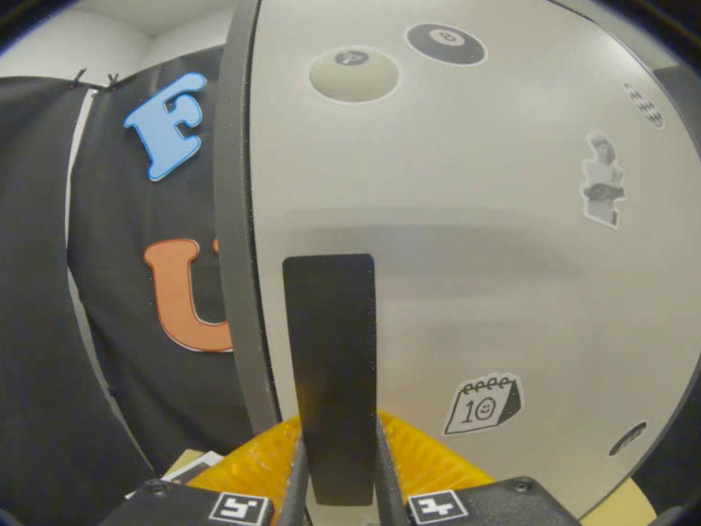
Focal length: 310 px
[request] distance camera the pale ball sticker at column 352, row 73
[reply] 125 mm.
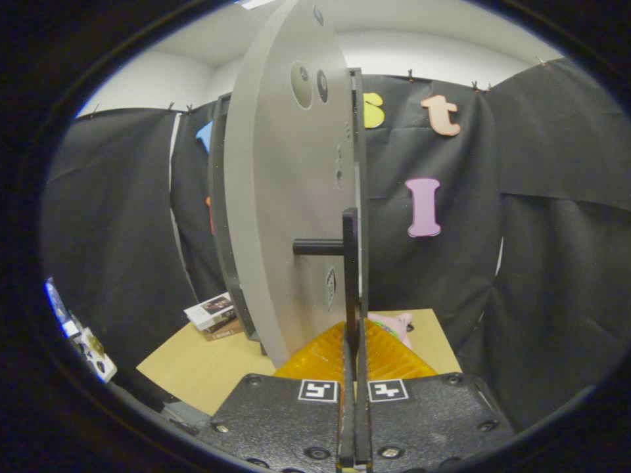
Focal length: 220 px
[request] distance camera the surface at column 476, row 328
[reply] 922 mm.
